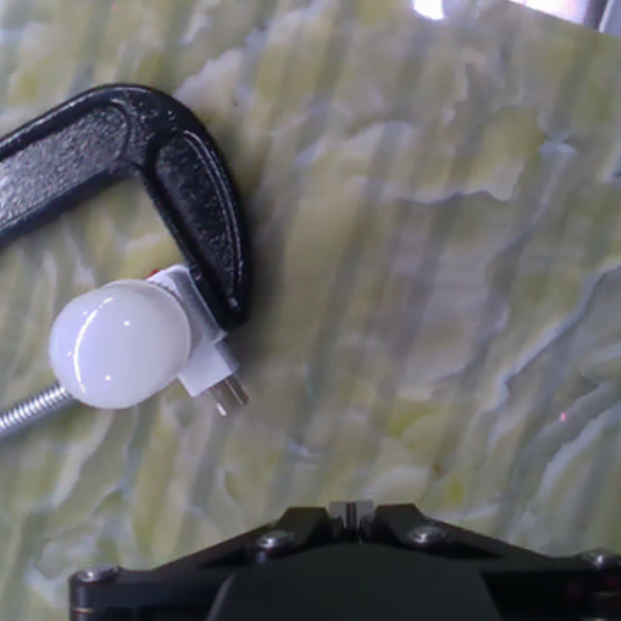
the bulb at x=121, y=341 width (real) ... 5 cm.
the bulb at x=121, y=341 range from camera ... 31 cm.
